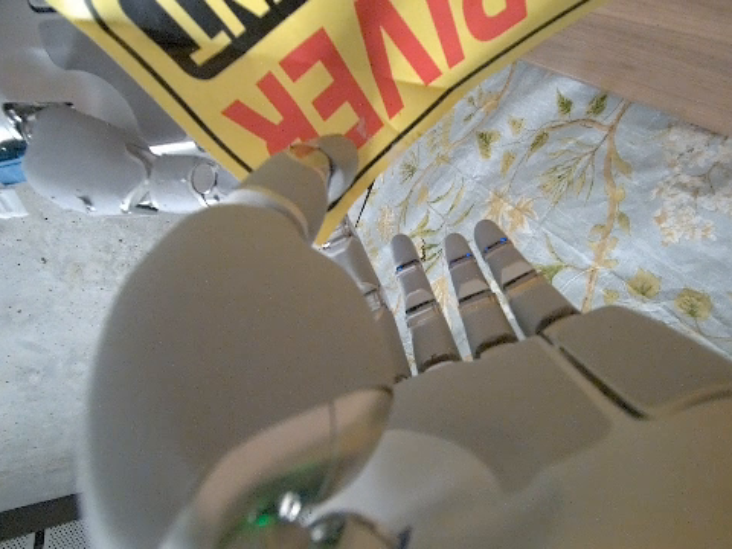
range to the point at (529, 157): 19.8 in.
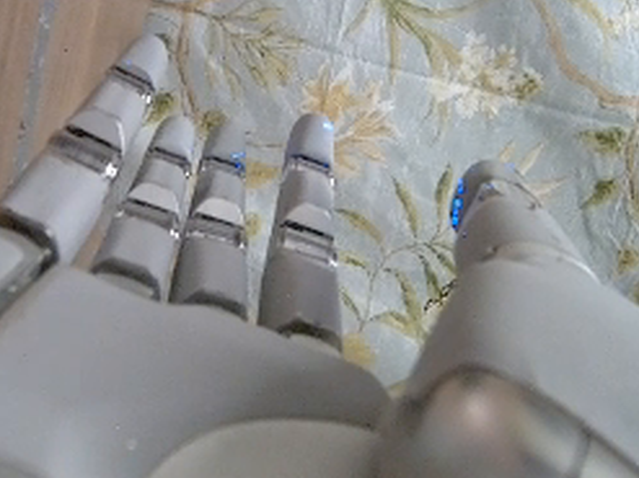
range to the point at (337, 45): 20.2 in.
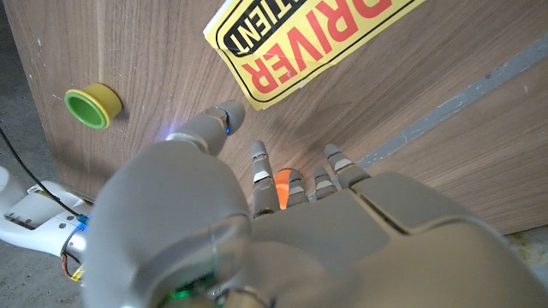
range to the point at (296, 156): 11.2 in.
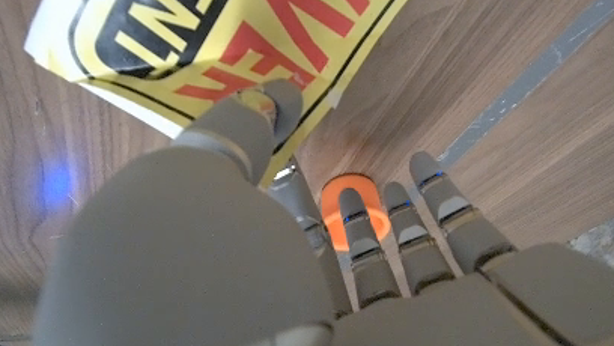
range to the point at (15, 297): 15.6 in.
